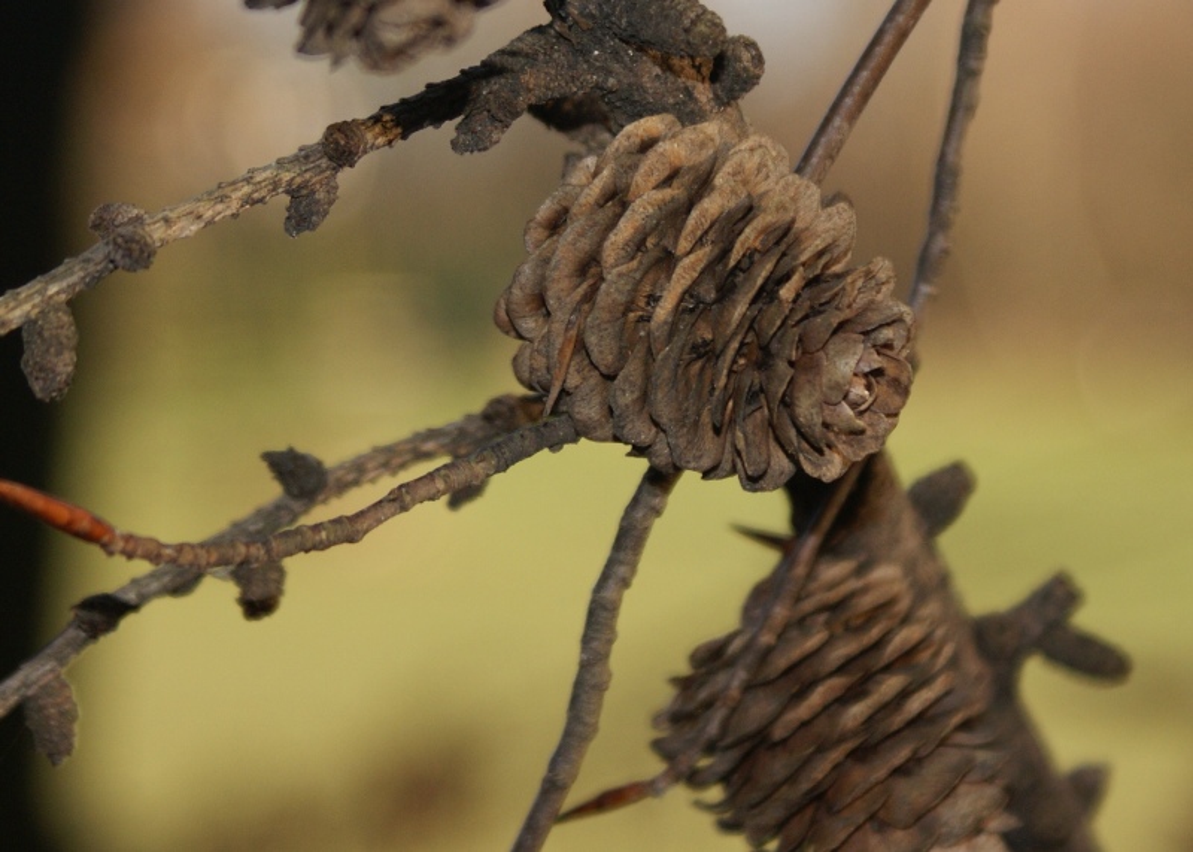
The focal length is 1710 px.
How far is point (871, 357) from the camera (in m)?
0.111
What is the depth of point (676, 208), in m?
0.111
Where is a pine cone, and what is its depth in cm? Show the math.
Pixel: (707, 308)
Edges: (540, 209), (895, 421)
Size in the image = √((895 − 540)² + (421 − 209)²) = 413 px
Real size ≈ 2.7 cm
Distance = focal length × real size ÷ size in the image = 1710 × 2.7 ÷ 413 = 11.2 cm
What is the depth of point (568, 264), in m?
0.112
